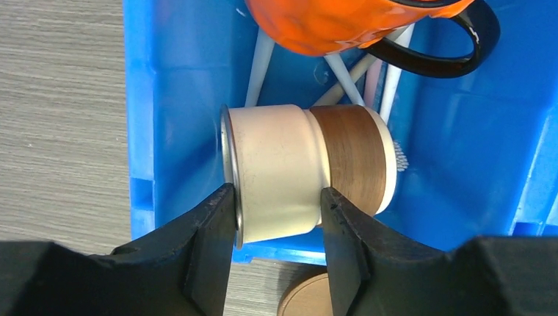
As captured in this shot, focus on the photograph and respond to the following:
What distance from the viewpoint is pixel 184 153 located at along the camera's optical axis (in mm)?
139

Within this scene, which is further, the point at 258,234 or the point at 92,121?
the point at 92,121

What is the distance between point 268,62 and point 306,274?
165 mm

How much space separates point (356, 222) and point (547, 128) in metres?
0.07

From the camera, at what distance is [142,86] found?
0.11m

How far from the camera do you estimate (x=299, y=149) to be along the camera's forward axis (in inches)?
5.51

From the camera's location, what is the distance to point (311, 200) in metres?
0.14

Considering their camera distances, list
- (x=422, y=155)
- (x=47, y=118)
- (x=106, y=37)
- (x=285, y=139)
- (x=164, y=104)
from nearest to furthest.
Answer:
(x=164, y=104) < (x=285, y=139) < (x=422, y=155) < (x=106, y=37) < (x=47, y=118)

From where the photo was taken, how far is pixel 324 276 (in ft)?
0.73

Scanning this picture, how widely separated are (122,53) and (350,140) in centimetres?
16.9

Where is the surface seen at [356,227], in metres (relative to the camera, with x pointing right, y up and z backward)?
(0.023, -0.020, -0.092)

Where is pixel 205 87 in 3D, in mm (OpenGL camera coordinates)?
(-36, 35, -157)

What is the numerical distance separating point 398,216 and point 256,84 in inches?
5.26

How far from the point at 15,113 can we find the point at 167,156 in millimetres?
190

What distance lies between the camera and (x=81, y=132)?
0.23 m

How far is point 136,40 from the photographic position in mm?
108

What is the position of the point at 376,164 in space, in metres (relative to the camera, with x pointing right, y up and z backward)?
(0.045, -0.003, -0.146)

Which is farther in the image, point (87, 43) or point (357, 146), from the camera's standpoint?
point (87, 43)

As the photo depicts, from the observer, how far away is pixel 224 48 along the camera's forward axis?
17.9cm

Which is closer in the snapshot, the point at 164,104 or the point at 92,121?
the point at 164,104

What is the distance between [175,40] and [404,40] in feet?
0.42

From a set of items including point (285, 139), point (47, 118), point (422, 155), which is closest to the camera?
point (285, 139)

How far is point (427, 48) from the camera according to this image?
7.61 inches
